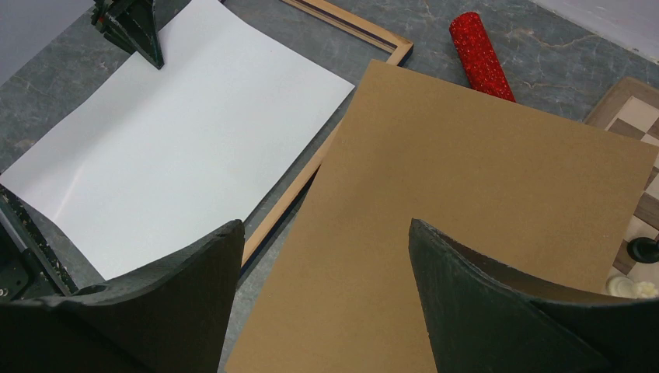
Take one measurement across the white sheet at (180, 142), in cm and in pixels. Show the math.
Physical size ~ 40.6 cm
Edge pixels: (73, 241), (285, 48)
Size in the image = sqrt((285 - 73)**2 + (241 - 48)**2) = 287 px
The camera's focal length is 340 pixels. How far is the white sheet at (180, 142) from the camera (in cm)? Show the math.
Depth = focal length * physical size / size in the image = 340 * 40.6 / 287 = 48.1 cm
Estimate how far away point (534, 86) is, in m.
0.422
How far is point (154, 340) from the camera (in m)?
0.074
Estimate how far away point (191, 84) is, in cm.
50.8
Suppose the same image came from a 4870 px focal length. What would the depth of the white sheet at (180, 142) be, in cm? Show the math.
Depth = focal length * physical size / size in the image = 4870 * 40.6 / 287 = 688.9 cm
